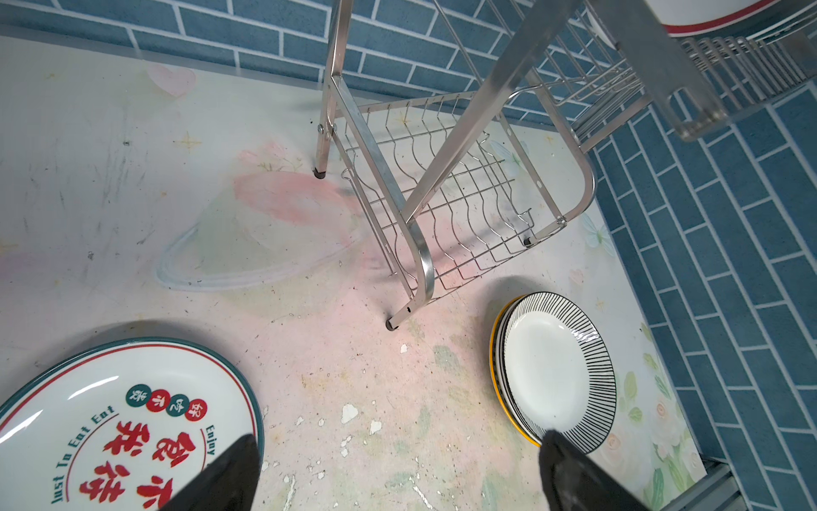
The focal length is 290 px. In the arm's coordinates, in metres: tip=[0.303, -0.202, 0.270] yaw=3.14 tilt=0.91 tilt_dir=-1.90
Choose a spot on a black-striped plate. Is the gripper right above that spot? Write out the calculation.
Black-striped plate: at (556, 367)
Spot straight below the gripper: (310, 408)
Offset right in the picture ≈ 0.349 m
Offset up in the picture ≈ 0.046 m
Picture right, in the arm's axes = (cos(yaw), sin(yaw)) = (cos(3.14), sin(3.14)) = (-1.000, 0.002)
Picture up, in the arm's axes = (-sin(yaw), cos(yaw)) = (-0.002, -1.000)
Move = offset right × picture right + offset up × picture up = 0.349 × (-1.000, 0.002) + 0.046 × (-0.002, -1.000) = (-0.349, -0.045) m
Goal = tip + move = (0.303, -0.202) + (-0.349, -0.045) = (-0.046, -0.247) m
Length of the move = √((-0.349)² + (-0.045)²) = 0.352 m
Lined up (within 0.02 m)? 0.352 ≥ 0.02, so no
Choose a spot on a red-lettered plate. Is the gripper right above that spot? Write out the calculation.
Red-lettered plate: at (110, 424)
Spot straight below the gripper: (310, 408)
Offset right in the picture ≈ -0.169 m
Offset up in the picture ≈ -0.008 m
Picture right, in the arm's axes = (cos(yaw), sin(yaw)) = (cos(3.14), sin(3.14)) = (-1.000, 0.002)
Picture up, in the arm's axes = (-sin(yaw), cos(yaw)) = (-0.002, -1.000)
Move = offset right × picture right + offset up × picture up = -0.169 × (-1.000, 0.002) + (-0.008) × (-0.002, -1.000) = (0.169, 0.008) m
Goal = tip + move = (0.303, -0.202) + (0.169, 0.008) = (0.472, -0.194) m
Length of the move = √(0.169² + 0.008²) = 0.169 m
Lined up (within 0.02 m)? 0.169 ≥ 0.02, so no
